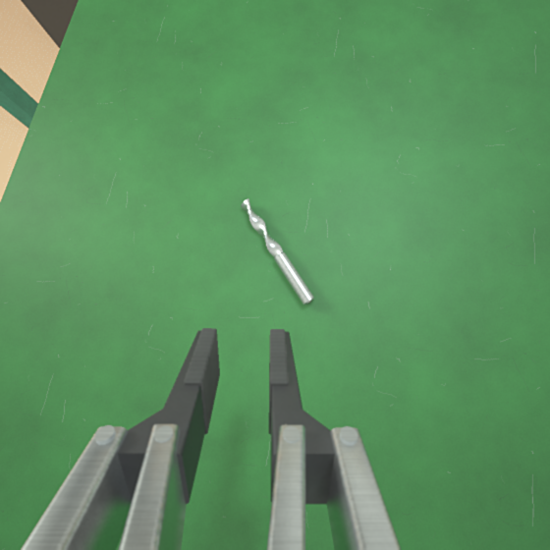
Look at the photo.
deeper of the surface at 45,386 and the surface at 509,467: the surface at 45,386
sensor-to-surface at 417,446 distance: 20.4 cm
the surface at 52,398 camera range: 22.7 cm
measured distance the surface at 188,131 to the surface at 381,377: 25.5 cm
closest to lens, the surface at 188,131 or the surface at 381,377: the surface at 381,377
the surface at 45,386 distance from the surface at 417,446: 27.0 cm
